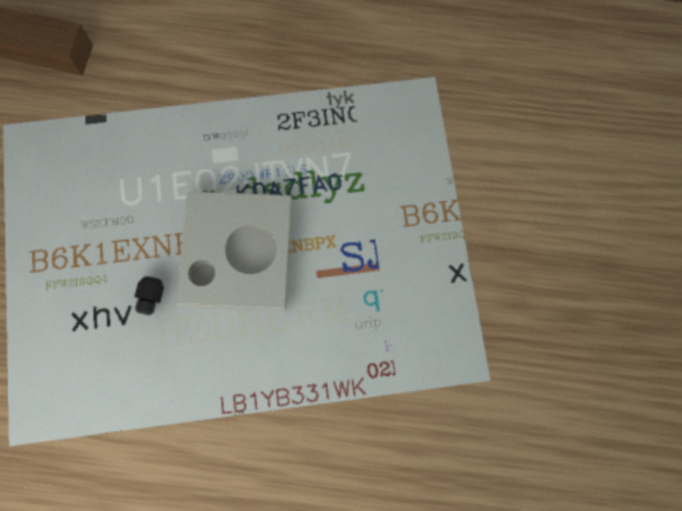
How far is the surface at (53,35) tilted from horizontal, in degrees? 0
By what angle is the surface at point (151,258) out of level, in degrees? 0
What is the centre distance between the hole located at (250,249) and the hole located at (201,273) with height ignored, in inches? 2
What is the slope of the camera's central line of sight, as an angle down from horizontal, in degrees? 76
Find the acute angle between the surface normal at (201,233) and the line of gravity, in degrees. 0
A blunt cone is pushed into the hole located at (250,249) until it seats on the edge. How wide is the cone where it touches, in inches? 2
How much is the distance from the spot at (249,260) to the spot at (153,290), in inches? 4
